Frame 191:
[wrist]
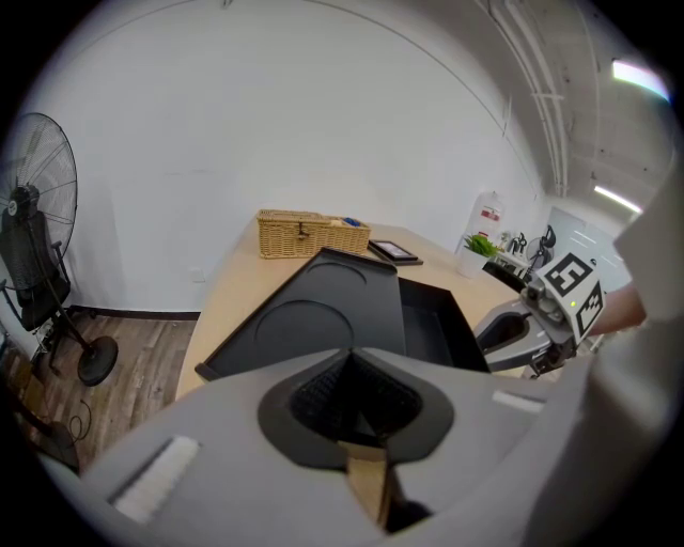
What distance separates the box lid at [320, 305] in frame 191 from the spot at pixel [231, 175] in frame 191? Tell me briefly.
Approximately 85 cm.

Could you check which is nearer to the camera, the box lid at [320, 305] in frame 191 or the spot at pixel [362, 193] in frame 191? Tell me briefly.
The box lid at [320, 305] in frame 191, I think.

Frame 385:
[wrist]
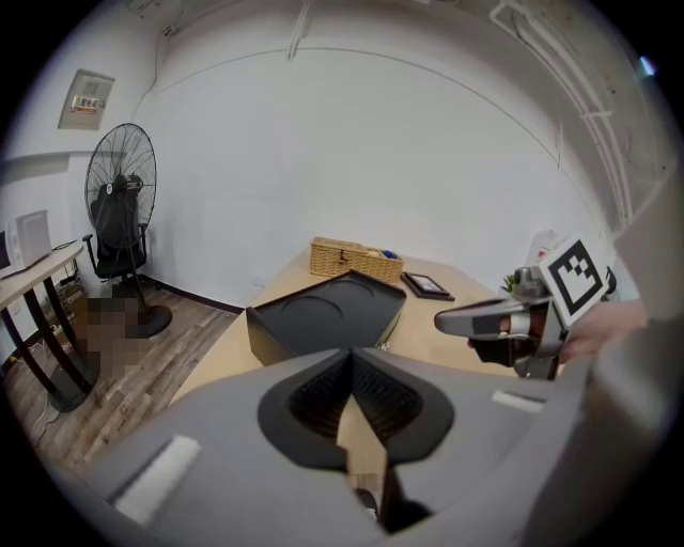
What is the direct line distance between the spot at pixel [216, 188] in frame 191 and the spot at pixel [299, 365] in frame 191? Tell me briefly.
Roughly 93 cm in a straight line.

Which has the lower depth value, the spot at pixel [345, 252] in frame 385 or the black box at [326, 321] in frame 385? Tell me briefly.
The black box at [326, 321] in frame 385, by the look of it.

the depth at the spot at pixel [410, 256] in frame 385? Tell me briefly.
102 cm from the camera.

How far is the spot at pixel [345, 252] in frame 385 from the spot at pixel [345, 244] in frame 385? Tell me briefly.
Roughly 10 cm in a straight line.

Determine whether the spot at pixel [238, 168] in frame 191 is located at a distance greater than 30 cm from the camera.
yes

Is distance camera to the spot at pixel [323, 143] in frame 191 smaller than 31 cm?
no

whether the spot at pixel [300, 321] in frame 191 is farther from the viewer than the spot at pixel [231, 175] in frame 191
no

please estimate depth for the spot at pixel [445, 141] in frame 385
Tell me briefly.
74 cm from the camera.

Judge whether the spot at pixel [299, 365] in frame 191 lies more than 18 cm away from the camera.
no

